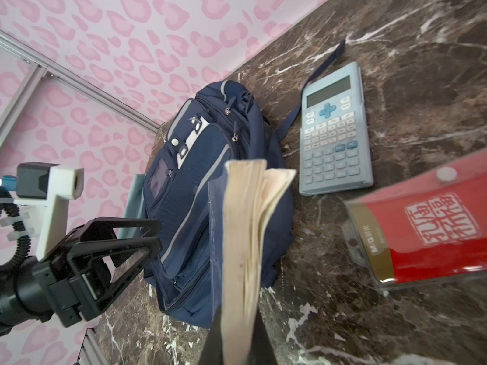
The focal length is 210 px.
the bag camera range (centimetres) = 38.5
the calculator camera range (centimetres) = 24.7
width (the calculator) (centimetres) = 8.3
